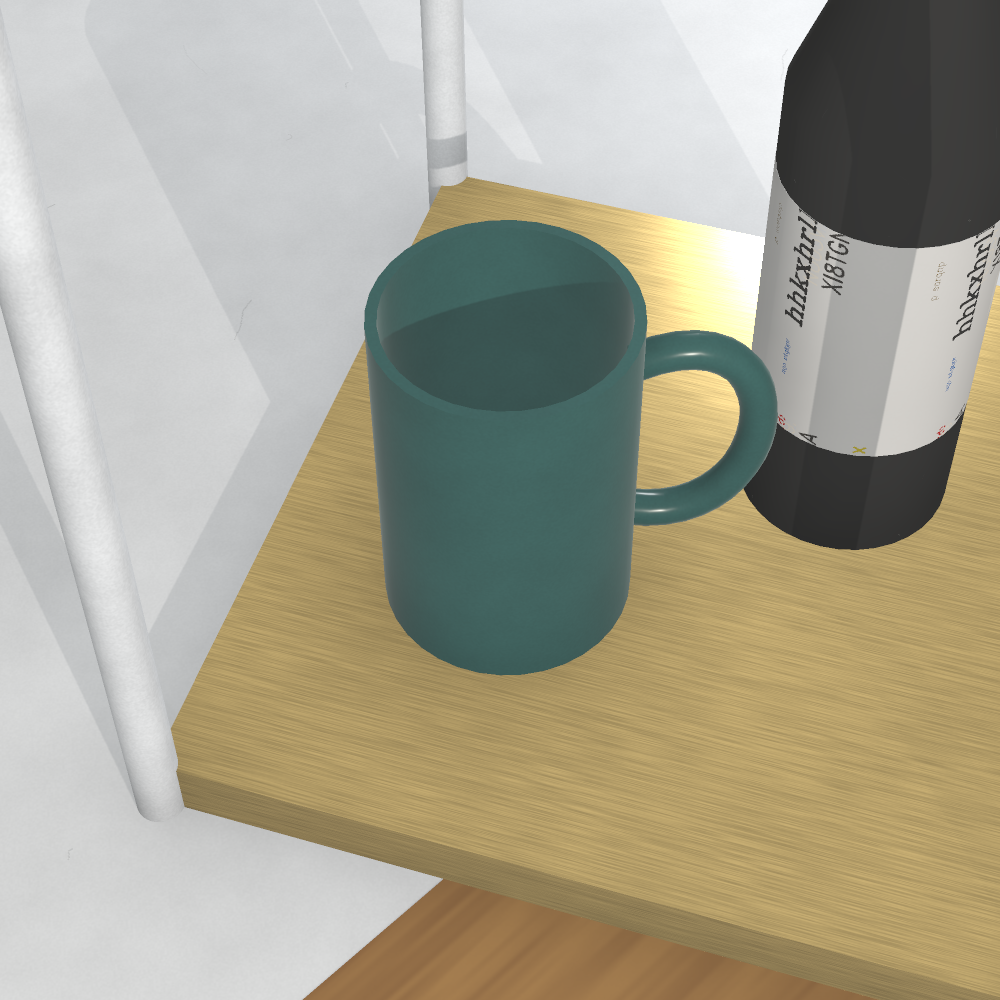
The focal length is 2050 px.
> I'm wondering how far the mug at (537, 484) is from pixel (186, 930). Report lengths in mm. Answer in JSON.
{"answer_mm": 147}
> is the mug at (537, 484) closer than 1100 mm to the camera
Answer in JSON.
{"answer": true}
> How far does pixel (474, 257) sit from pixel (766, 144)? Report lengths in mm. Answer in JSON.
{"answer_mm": 227}
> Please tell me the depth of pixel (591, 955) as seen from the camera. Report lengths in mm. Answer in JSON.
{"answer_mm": 514}
